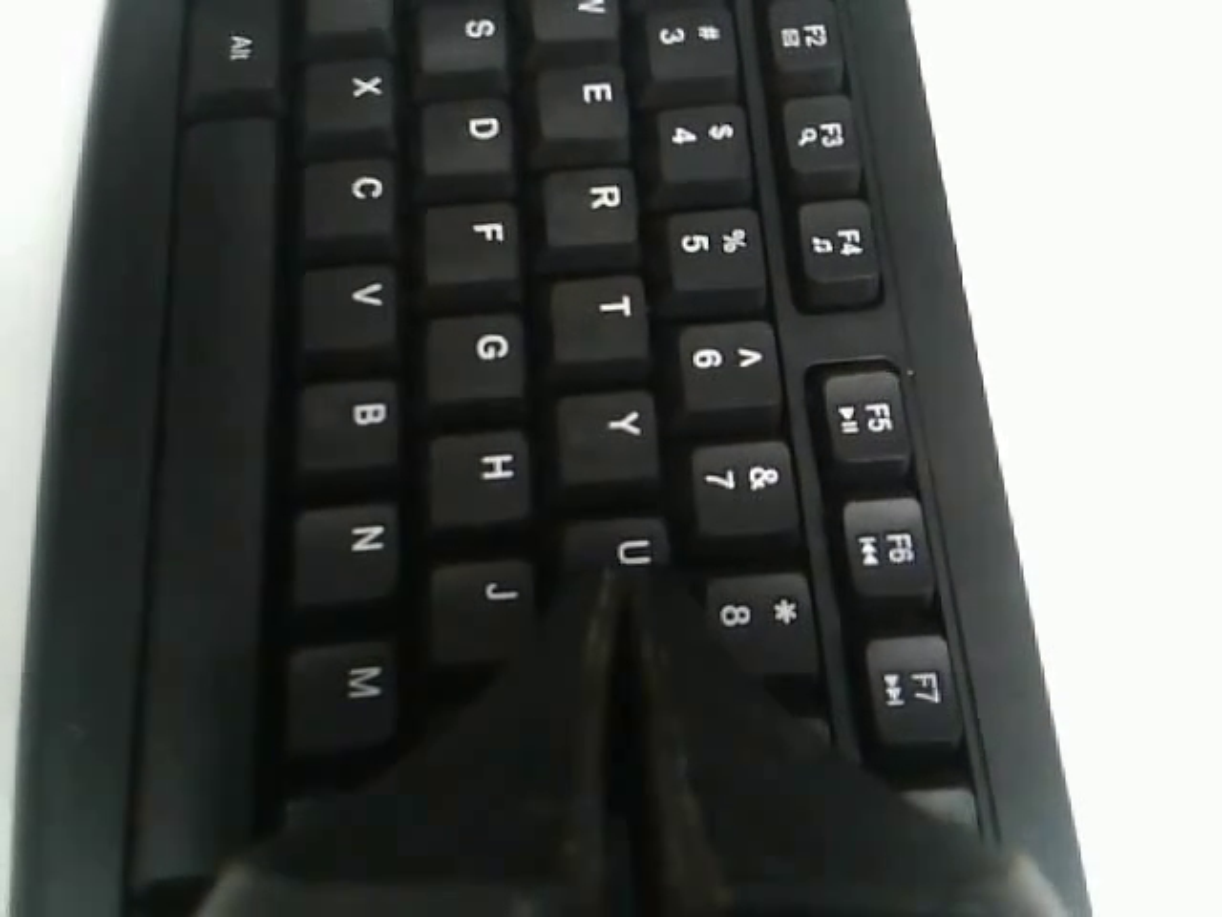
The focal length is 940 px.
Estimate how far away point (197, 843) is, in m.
0.12
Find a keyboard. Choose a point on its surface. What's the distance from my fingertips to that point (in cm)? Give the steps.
Where the fingertips would meet: pixel (622, 684), depth ≈ 12.0 cm
Keyboard: pixel (468, 304), depth ≈ 14.3 cm
Ahead = object depth − fingertip depth = 14.3 − 12.0 = 2.3 cm
Right of the fingertips ≈ -2.3 cm
Down from the fingertips ≈ -5.1 cm
Straight-line distance = √(ahead² + right² + down²) = √(2.3² + (-2.3)² + (-5.1)²) = 6.0 cm
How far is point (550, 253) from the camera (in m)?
0.14
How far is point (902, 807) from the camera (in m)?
0.06
